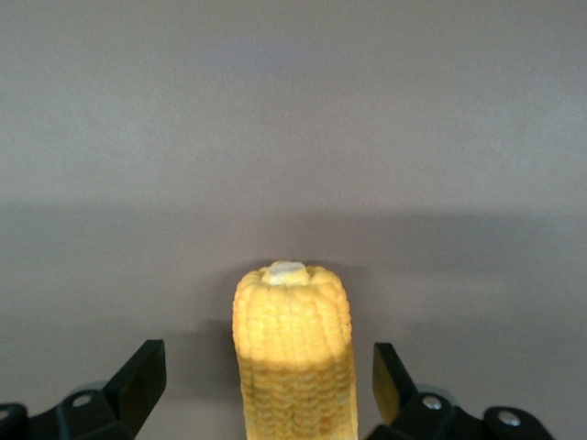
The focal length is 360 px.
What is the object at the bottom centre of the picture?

It is a piece of yellow corn on the cob.

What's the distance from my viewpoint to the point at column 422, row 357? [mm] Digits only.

182

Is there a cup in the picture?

No, there isn't.

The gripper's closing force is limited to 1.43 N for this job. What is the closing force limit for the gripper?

1.43 N

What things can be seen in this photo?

An ear of corn and two black gripper fingers are in view against a plain grey surface.

